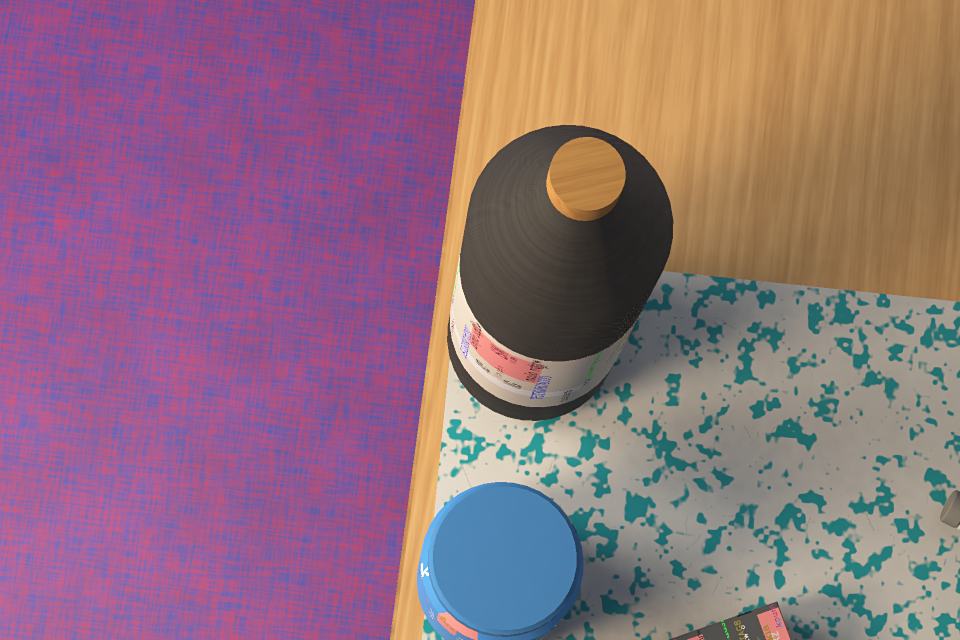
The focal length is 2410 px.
In this image, the depth of the bottle at pixel (555,269) is roughly 99 cm.
The depth of the jar at pixel (499,565) is 112 cm.
Of the pair the spot at pixel (839,464) and the spot at pixel (386,545), the one farther out is the spot at pixel (386,545).
Seen from the camera, the spot at pixel (395,557) lies at a depth of 184 cm.
The camera is separated from the spot at pixel (25,245) by 188 cm.
Along the camera's viewing axis, the spot at pixel (517,198) is 99 cm out.
